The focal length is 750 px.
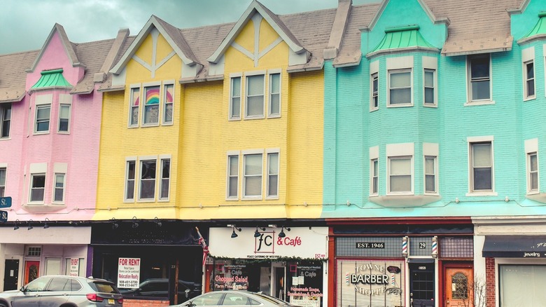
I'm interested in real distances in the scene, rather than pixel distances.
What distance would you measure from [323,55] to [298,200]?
585 centimetres

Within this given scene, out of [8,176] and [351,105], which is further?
[8,176]

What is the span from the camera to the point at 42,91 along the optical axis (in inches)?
1387

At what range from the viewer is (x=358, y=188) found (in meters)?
28.8

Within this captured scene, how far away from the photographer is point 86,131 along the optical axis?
34531mm

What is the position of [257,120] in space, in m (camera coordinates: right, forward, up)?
(-0.64, 30.75, 1.35)

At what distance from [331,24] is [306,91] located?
11.5 ft

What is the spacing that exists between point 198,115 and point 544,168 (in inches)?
563

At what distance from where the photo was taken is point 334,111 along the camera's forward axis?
1166 inches

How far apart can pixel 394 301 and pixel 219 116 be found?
10.6 metres

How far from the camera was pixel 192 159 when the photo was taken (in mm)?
32125

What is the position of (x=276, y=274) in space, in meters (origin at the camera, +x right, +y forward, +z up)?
(0.13, 30.11, -4.82)

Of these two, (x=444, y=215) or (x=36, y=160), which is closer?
(x=444, y=215)

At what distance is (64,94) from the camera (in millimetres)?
34969

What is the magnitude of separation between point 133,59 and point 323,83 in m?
9.12

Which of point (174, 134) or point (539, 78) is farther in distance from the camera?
point (174, 134)

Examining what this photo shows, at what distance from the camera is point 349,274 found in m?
28.4

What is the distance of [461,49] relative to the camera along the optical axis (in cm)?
2752

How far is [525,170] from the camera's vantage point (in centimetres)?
2625

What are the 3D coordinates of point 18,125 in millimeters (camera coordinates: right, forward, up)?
(-12199, 36188, 1326)

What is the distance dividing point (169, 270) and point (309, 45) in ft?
36.6
